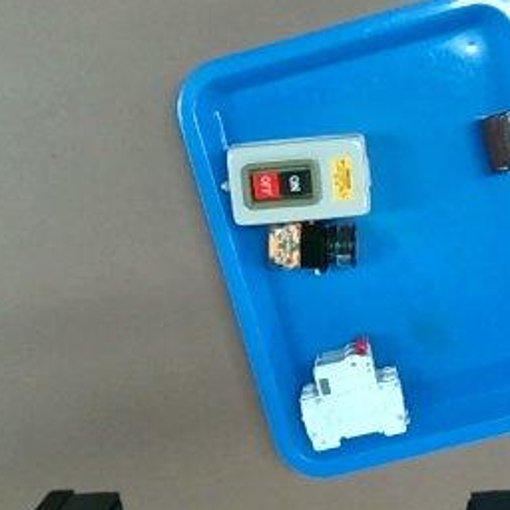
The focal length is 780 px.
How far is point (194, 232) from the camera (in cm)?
60.9
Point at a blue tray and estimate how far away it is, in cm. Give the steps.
Location: (469, 295)
Edges: (341, 26), (449, 445)
Size in the image = √((449 - 341)² + (445 - 26)²) = 433 px
Real size ≈ 32.8 cm
Distance = focal length × real size / size in the image = 780 × 32.8 / 433 = 59.1 cm
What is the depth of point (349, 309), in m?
0.62
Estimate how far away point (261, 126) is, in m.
0.59
